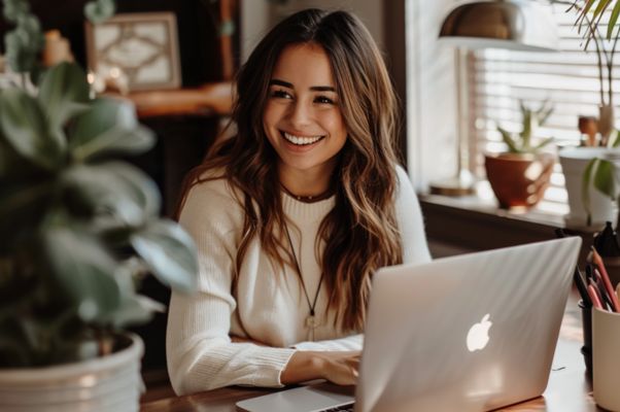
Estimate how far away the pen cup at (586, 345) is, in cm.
172.5
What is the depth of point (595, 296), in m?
1.604
